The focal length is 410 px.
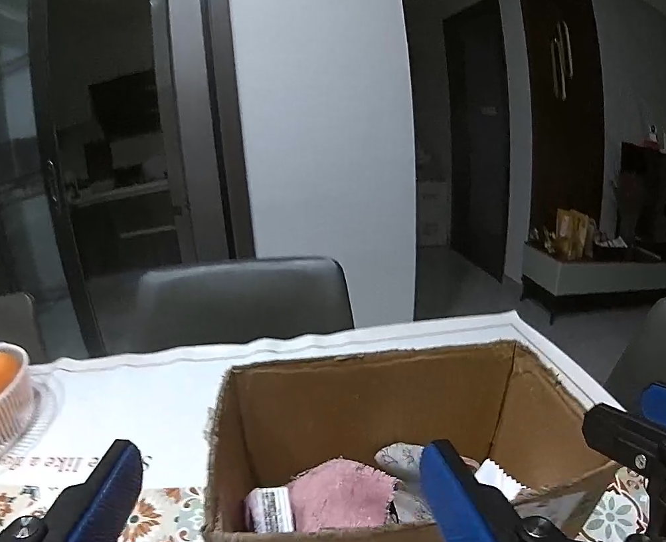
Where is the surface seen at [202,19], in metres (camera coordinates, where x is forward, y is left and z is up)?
(1.178, 0.408, 0.894)

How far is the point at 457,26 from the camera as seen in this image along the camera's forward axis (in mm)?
2784

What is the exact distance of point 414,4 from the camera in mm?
3053

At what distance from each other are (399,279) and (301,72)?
0.817m

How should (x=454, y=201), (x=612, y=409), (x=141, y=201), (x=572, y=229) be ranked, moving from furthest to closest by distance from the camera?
(x=454, y=201) → (x=141, y=201) → (x=572, y=229) → (x=612, y=409)

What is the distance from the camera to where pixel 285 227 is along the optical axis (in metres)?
1.389

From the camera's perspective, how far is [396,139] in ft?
4.456

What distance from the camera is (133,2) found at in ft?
8.472

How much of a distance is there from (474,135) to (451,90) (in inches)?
21.13

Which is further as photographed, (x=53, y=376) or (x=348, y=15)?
(x=348, y=15)

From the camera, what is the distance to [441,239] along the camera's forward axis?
11.830ft

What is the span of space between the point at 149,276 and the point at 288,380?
462 millimetres

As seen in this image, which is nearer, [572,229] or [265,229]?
[265,229]

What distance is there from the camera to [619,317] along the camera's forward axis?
2245 mm

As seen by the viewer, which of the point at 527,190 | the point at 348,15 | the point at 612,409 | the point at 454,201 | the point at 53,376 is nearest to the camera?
the point at 612,409

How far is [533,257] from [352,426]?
2.336 m

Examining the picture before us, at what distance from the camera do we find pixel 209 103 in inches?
51.28

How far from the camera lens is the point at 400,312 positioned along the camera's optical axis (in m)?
1.568

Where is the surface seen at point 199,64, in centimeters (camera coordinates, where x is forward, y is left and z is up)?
(127.5, 44.2, 75.4)

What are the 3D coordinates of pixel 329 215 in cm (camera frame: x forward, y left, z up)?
(140.1, 1.1, 19.2)

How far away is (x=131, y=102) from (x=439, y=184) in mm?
2694

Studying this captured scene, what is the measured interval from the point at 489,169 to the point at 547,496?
301.9cm

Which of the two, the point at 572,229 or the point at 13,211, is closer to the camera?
the point at 13,211
